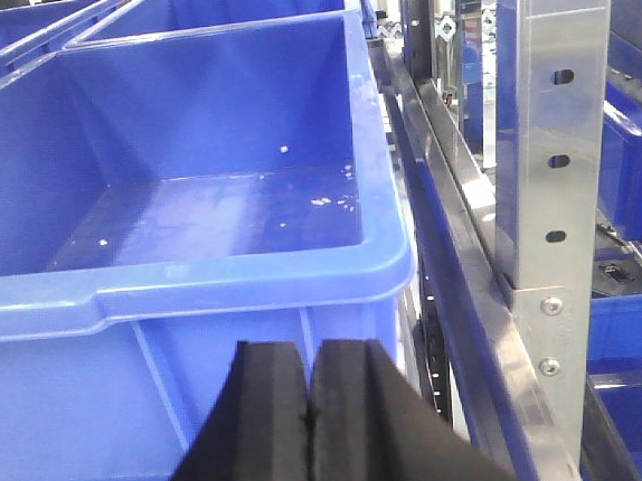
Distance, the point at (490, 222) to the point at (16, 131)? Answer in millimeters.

441 millimeters

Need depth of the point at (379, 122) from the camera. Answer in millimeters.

304 millimeters

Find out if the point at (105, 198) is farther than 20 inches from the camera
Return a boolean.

true

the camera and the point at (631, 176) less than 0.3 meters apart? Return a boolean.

false

